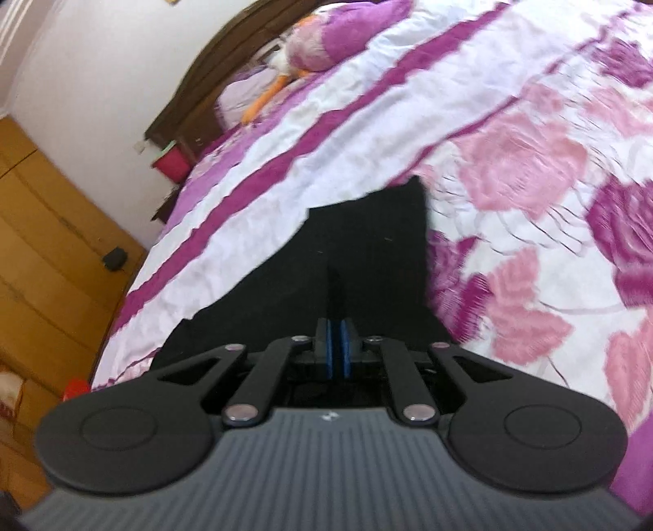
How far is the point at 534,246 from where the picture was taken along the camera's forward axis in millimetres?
154

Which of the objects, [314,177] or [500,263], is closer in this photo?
[500,263]

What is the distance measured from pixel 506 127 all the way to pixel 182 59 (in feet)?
7.268

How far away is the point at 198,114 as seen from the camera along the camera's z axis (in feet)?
5.894

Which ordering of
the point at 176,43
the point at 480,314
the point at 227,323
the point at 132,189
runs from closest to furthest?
the point at 480,314 → the point at 227,323 → the point at 176,43 → the point at 132,189

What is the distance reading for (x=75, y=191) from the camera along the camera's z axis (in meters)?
1.988

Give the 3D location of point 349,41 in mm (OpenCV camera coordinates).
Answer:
(57, -664, 786)

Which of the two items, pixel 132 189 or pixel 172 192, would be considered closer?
pixel 172 192

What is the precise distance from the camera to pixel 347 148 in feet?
1.266

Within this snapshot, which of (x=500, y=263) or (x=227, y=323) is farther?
(x=227, y=323)

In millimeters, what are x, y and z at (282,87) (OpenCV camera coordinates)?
(-243, -819, 1340)

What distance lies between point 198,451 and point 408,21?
0.825m

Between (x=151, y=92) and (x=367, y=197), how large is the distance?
7.443 feet

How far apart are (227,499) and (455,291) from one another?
17.5cm

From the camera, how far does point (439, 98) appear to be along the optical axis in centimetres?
31.0

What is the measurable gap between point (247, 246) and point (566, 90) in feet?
1.425

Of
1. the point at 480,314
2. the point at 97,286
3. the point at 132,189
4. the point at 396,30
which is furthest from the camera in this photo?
the point at 132,189

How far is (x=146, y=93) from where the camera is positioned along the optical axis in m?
1.717

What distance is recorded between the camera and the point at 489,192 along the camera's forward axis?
20.1 centimetres

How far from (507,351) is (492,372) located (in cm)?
8.6

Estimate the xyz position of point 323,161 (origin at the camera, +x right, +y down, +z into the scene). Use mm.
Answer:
(-10, -124, 403)

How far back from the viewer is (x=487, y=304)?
0.522 feet

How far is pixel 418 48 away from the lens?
49.8 cm
